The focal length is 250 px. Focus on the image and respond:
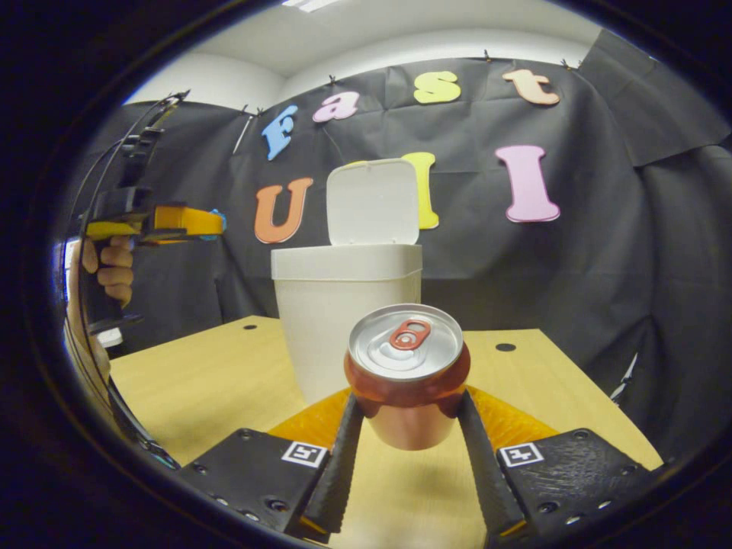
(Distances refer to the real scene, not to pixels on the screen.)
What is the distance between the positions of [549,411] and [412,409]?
0.331 metres

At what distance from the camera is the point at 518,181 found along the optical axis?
1.807 feet

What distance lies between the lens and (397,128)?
748mm

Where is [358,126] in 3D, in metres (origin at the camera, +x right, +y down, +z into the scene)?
(-0.066, -0.666, 0.807)

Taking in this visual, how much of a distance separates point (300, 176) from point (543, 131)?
92.4cm

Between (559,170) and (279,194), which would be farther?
(279,194)

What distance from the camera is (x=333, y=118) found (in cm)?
85.3

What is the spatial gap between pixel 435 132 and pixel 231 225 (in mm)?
997

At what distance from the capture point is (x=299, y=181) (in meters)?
0.918

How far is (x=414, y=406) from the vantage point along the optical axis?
0.289 ft

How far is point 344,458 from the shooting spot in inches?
2.70

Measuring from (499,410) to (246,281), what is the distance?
112.6 centimetres

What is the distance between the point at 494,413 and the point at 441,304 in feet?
2.084

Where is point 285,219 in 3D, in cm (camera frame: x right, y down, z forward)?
(-33.4, -24.7, 93.4)

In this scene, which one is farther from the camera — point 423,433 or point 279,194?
point 279,194

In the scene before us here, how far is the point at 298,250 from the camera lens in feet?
0.991

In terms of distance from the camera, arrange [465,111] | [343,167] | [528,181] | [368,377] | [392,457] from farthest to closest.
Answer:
[465,111] → [528,181] → [343,167] → [392,457] → [368,377]

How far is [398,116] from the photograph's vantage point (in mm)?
746

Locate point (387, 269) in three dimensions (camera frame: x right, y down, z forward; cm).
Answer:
(2.4, -0.6, 27.2)

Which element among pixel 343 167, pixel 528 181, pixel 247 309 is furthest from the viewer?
pixel 247 309

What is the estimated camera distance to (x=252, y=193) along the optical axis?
1017 mm

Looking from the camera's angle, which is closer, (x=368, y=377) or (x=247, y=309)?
(x=368, y=377)

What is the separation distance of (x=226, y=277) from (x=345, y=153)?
84.2cm
